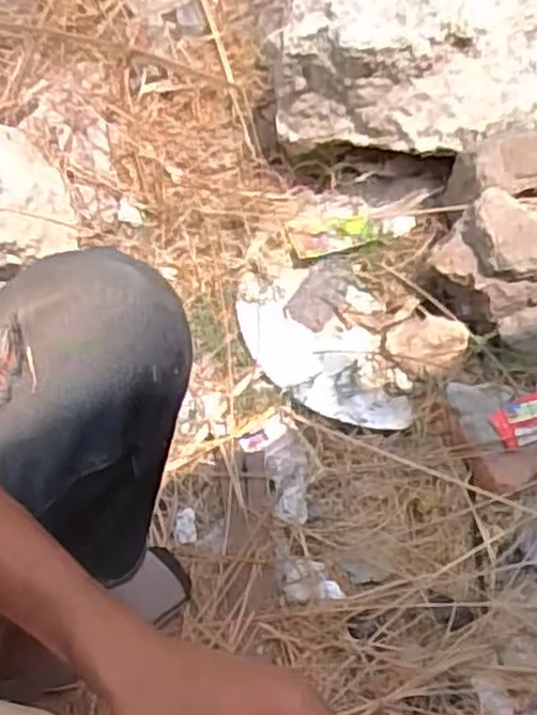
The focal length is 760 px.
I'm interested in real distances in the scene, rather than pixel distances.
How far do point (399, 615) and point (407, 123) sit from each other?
57.7cm

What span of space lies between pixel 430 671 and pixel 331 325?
45.0 cm

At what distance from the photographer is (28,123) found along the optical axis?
115.6 centimetres

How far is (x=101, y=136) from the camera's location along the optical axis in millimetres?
1157

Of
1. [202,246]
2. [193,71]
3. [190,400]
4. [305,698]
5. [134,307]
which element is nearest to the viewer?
[305,698]

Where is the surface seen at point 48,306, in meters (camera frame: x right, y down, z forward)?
(-0.124, -0.026, 0.435)

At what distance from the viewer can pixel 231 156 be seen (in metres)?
1.152

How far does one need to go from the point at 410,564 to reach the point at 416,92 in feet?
1.806

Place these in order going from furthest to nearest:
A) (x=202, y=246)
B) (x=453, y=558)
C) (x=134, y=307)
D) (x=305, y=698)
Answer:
(x=202, y=246)
(x=453, y=558)
(x=134, y=307)
(x=305, y=698)

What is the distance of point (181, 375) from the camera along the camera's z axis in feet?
1.632

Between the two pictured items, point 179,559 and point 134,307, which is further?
point 179,559

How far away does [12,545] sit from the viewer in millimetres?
346

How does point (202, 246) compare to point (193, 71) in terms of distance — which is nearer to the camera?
point (202, 246)

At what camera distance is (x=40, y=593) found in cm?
33.2

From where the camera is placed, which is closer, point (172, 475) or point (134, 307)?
point (134, 307)

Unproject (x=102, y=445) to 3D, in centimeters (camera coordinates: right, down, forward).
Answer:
(-10.1, 5.5, 45.6)

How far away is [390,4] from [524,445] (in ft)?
1.663

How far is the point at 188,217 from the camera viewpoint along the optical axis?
1.097m

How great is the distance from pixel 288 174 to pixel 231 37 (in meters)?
0.257

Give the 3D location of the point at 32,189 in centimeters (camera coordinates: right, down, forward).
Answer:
(-30.6, -20.5, 103.2)

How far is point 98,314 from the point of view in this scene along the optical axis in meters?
0.435

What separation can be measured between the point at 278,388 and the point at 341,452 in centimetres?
11.3

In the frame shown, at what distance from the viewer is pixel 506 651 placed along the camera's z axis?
30.86 inches
